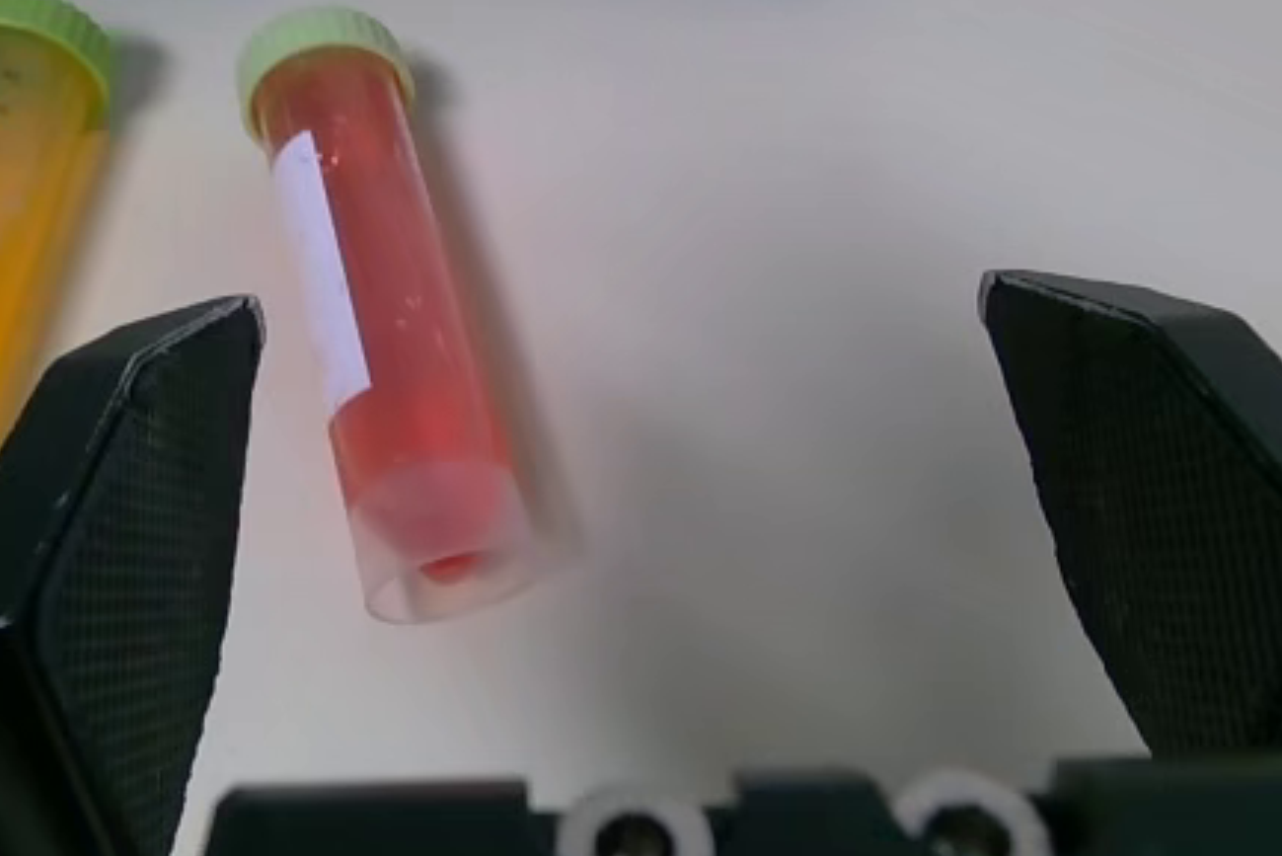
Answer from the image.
Question: To pick up the red tube, how wide is it across? Roughly is fine.
Answer: 3 cm

